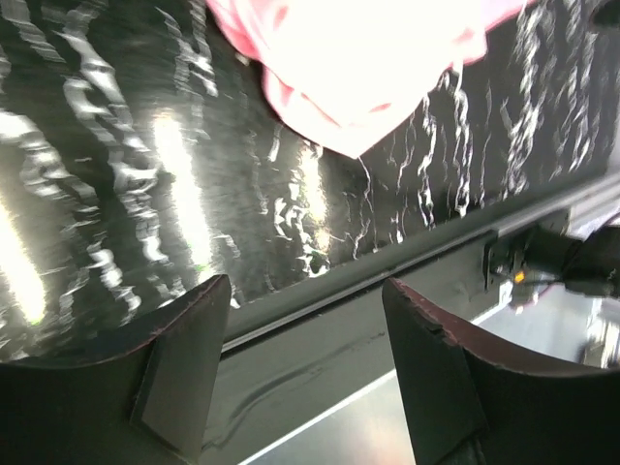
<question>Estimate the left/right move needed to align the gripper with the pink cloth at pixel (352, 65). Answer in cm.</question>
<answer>Best guess: 3.4 centimetres to the right.</answer>
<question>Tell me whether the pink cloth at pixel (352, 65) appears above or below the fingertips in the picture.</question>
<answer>The pink cloth at pixel (352, 65) appears above the fingertips in the picture.</answer>
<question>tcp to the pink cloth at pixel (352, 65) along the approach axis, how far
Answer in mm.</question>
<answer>Still 223 millimetres.</answer>
